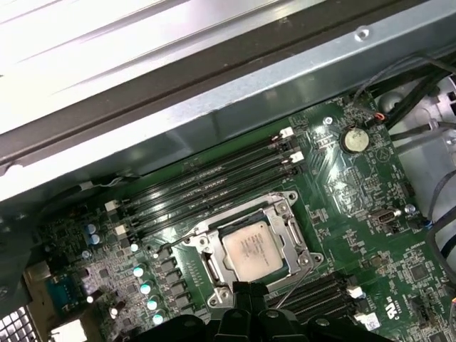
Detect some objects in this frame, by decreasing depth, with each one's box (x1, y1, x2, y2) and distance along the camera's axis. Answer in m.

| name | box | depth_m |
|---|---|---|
| black cable | [390, 122, 456, 141] | 0.250 |
| black cable | [427, 170, 456, 221] | 0.247 |
| green motherboard | [41, 98, 453, 342] | 0.235 |
| cylindrical capacitor | [81, 250, 92, 259] | 0.232 |
| metal CPU socket bracket | [184, 191, 323, 308] | 0.229 |
| cylindrical capacitor | [152, 310, 166, 325] | 0.228 |
| cylindrical capacitor | [85, 223, 96, 235] | 0.225 |
| cylindrical capacitor | [130, 242, 139, 252] | 0.225 |
| cylindrical capacitor | [89, 234, 100, 245] | 0.225 |
| cylindrical capacitor | [133, 264, 146, 278] | 0.225 |
| cylindrical capacitor | [147, 296, 159, 311] | 0.225 |
| cylindrical capacitor | [140, 281, 152, 295] | 0.225 |
| cylindrical capacitor | [86, 289, 103, 304] | 0.222 |
| cylindrical capacitor | [110, 301, 125, 316] | 0.221 |
| black cable | [425, 206, 456, 284] | 0.196 |

